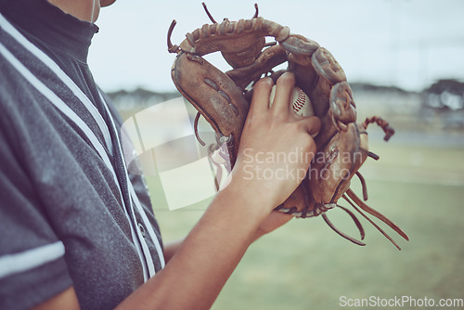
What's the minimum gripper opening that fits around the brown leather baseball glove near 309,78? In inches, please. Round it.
8
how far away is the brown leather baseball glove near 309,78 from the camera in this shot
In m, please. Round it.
0.70
